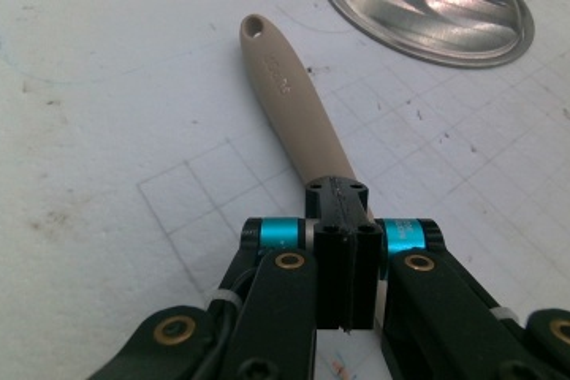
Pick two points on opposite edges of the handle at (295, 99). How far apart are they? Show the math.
Real size ~ 2.3 cm
Edge pixels: (266, 114), (314, 90)
Size in the image = sqrt((314 - 266)**2 + (114 - 90)**2) = 54 px
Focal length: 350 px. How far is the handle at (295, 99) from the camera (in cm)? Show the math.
Distance = focal length * real size / size in the image = 350 * 2.3 / 54 = 14.9 cm
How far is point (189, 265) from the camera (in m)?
0.116
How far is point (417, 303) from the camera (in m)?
0.055
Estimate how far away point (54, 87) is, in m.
0.144
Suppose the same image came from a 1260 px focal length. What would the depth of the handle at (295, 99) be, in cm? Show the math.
Distance = focal length * real size / size in the image = 1260 * 2.3 / 54 = 53.7 cm
